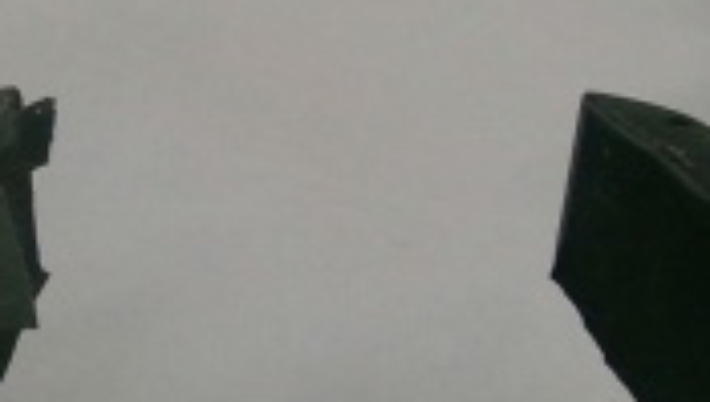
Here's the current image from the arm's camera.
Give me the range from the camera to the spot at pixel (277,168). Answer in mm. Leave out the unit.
199
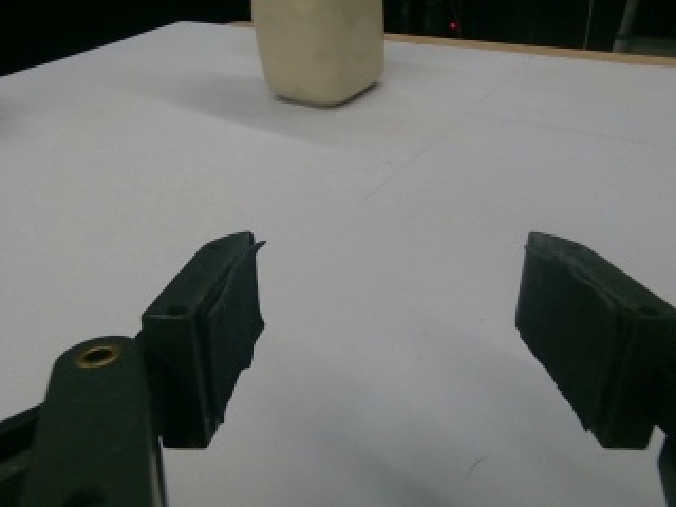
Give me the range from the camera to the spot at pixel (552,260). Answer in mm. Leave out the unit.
89
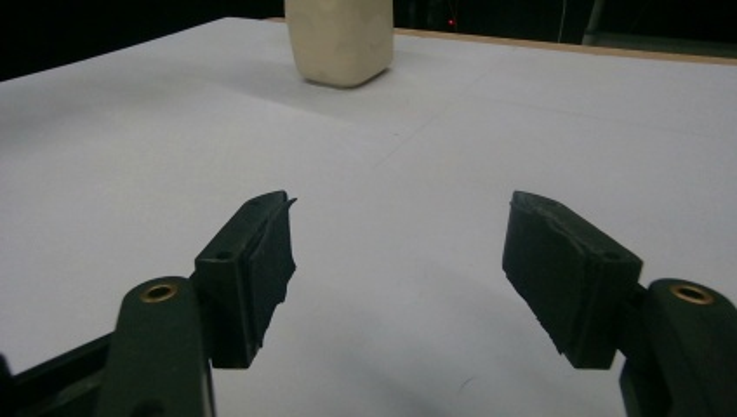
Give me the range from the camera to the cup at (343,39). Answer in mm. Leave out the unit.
317
